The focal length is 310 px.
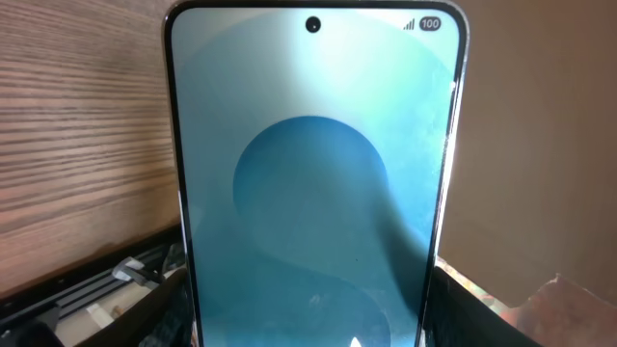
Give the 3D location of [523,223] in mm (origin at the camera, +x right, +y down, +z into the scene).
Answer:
(538, 123, 778)

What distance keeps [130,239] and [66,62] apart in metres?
0.237

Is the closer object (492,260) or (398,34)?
(398,34)

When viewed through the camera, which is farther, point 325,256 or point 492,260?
point 492,260

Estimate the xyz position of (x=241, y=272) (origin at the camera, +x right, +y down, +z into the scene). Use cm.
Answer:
(-1.9, 2.7, 8.7)

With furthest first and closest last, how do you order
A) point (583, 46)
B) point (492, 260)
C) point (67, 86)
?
point (492, 260)
point (583, 46)
point (67, 86)

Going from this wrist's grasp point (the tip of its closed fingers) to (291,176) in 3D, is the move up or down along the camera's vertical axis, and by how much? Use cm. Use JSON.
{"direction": "up", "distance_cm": 3.3}

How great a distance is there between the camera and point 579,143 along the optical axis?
69.4 centimetres

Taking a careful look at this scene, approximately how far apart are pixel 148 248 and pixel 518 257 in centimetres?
85.7

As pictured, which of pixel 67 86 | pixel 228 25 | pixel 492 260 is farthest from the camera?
pixel 492 260

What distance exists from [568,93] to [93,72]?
871 millimetres

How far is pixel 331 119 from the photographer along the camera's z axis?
0.077m

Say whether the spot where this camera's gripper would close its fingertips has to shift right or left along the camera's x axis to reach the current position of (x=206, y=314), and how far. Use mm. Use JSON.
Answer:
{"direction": "left", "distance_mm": 29}

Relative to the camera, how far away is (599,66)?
65.4cm

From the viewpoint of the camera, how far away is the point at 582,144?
2.268 ft

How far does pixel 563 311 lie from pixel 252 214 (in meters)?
1.040

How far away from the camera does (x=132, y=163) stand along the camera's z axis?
0.299 meters

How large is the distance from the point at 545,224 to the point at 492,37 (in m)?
0.470

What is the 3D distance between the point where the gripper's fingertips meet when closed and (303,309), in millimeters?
7

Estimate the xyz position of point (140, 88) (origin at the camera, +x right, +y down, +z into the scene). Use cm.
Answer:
(-13.8, -7.1, 25.4)

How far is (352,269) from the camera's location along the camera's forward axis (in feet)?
0.286

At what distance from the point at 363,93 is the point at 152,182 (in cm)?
32.6

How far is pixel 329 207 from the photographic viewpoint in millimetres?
82

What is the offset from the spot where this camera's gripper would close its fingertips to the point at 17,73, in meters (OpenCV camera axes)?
(-0.170, -0.093, 0.086)

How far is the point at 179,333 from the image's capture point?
8.0cm

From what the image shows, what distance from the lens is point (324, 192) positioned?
8.1cm

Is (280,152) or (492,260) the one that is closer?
(280,152)
